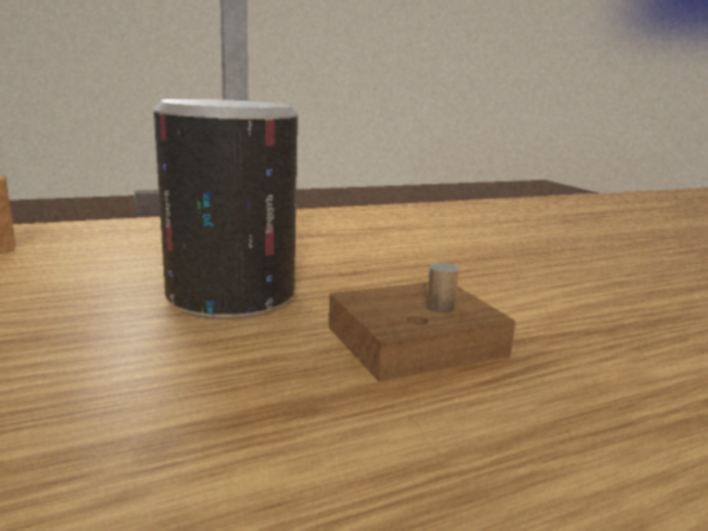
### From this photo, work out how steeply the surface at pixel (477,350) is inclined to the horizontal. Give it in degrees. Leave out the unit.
90

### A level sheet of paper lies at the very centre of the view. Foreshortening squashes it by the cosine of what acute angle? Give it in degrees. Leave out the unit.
72

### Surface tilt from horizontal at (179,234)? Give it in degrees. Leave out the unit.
90

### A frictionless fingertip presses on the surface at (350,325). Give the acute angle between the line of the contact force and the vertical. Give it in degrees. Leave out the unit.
89

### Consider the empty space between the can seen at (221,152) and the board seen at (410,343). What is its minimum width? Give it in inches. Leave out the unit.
1.2

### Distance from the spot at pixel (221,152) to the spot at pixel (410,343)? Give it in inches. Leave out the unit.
5.0

